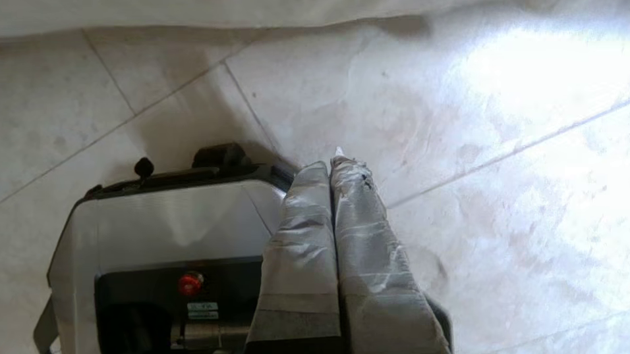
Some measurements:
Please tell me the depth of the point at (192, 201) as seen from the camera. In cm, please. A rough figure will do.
Roughly 47 cm.
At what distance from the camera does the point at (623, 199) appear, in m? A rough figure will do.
Roughly 0.66 m.
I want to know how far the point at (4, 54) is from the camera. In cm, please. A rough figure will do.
Roughly 70 cm.
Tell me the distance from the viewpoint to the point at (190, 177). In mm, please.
Roughly 486 mm.
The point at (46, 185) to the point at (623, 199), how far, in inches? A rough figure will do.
Roughly 39 in.
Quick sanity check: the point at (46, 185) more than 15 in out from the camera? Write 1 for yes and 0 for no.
1
